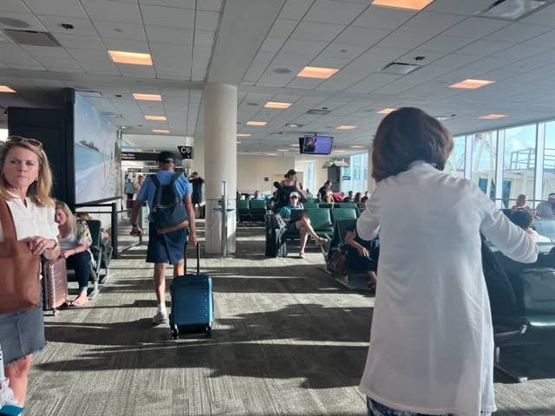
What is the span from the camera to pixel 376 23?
5473 mm

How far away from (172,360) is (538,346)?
3.06 metres

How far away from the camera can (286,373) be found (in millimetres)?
3006

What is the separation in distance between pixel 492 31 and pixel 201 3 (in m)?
3.93

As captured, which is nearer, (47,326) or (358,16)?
(47,326)

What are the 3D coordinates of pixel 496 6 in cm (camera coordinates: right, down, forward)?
(258, -238, 487)

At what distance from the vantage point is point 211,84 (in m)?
8.55

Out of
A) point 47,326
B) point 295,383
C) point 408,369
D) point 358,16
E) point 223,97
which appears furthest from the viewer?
point 223,97

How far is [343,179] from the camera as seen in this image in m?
33.1

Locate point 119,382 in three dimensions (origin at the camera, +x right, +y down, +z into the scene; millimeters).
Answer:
(-1085, 1198, 2828)

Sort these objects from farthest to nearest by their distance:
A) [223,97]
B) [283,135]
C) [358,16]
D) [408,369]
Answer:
[283,135] → [223,97] → [358,16] → [408,369]

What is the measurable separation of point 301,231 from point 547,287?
17.3ft

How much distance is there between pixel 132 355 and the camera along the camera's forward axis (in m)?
3.28

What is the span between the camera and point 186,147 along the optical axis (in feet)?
64.0

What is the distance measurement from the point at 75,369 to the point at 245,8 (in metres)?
4.15

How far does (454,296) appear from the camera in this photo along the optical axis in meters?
1.10

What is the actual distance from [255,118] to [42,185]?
40.4 ft

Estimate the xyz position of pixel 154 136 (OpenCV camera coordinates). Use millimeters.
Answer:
(-6170, -3597, 20750)

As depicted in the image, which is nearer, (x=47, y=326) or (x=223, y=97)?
(x=47, y=326)

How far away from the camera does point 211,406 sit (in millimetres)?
2543

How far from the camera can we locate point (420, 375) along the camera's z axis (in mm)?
1114

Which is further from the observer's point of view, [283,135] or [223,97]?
[283,135]

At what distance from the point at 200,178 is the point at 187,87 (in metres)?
3.78
